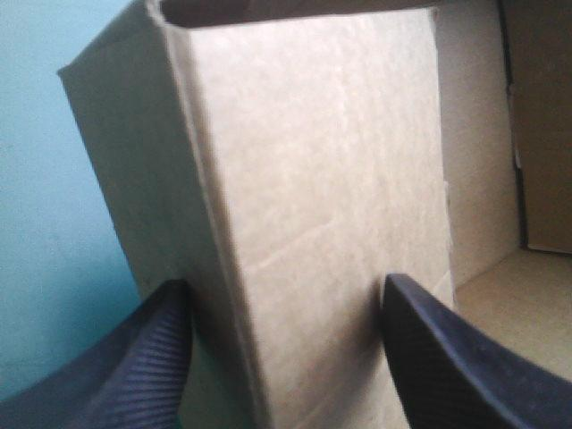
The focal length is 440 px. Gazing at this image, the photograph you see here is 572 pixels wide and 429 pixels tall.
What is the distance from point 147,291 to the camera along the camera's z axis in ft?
0.53

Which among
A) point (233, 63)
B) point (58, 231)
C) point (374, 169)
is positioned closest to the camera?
point (233, 63)

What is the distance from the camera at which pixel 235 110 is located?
8.7cm

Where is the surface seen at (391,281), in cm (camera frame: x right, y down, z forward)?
(2.7, 2.2, 11.0)

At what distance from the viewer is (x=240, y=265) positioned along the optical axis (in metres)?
0.09

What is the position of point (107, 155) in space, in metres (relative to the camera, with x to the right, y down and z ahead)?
(-0.055, -0.012, 0.141)

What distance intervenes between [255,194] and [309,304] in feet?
0.11

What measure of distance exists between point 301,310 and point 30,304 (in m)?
0.25

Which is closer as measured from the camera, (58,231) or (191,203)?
(191,203)

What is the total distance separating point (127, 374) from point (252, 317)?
27 mm

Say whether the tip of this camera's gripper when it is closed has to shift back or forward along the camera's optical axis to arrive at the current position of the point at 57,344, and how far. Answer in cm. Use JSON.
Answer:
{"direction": "forward", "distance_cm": 16.2}

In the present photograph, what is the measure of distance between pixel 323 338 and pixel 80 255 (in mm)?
247

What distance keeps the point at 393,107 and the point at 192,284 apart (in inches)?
3.10

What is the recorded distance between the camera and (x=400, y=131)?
0.14 metres

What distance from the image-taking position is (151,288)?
0.15 m

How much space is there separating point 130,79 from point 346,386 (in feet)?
0.31

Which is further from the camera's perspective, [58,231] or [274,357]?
[58,231]

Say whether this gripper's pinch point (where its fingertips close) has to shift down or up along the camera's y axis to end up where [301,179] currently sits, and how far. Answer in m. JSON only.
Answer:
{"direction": "up", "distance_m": 0.035}

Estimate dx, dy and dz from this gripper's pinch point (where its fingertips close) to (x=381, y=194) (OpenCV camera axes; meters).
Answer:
(0.028, -0.031, 0.011)

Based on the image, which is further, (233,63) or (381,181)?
(381,181)

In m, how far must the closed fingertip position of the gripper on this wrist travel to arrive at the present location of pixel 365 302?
0.02

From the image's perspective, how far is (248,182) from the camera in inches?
3.55

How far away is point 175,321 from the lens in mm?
103

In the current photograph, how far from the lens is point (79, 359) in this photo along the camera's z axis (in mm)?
80

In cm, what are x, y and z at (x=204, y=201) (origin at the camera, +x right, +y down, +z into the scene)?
(-1.5, 0.2, 8.7)

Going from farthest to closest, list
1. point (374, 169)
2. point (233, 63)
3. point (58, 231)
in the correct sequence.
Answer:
point (58, 231) → point (374, 169) → point (233, 63)

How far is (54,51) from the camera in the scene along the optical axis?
35.5 centimetres
